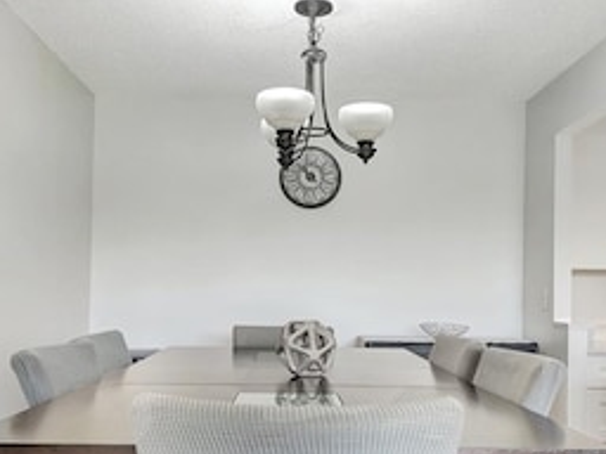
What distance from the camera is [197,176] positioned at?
4240mm

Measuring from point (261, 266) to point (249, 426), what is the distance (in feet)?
11.1

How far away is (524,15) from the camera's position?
9.77 ft

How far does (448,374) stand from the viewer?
2110 mm

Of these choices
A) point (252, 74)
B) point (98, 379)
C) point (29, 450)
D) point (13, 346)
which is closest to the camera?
point (29, 450)

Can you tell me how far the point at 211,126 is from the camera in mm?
4263

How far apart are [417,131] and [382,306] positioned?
3.74 feet

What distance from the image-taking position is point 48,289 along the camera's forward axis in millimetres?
3409

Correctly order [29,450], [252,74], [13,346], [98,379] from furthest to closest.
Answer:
[252,74] > [13,346] > [98,379] > [29,450]

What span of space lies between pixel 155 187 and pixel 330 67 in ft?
4.41

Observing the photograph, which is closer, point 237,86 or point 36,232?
point 36,232

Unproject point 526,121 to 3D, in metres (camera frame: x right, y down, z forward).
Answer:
(1.42, -0.65, 4.26)

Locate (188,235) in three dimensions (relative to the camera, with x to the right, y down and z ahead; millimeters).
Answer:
(-732, 70, 4206)

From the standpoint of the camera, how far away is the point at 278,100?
85.5 inches

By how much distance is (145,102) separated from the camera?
427 centimetres

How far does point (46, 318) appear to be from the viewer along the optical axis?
132 inches

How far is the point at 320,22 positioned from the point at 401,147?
1364 mm

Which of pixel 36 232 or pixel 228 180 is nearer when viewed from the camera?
pixel 36 232

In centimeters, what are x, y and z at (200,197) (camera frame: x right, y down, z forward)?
(-66, -17, 423)

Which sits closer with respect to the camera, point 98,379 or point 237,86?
point 98,379

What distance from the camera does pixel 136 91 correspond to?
4.20 meters

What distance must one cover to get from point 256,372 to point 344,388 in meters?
0.40

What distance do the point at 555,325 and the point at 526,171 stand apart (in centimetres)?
106
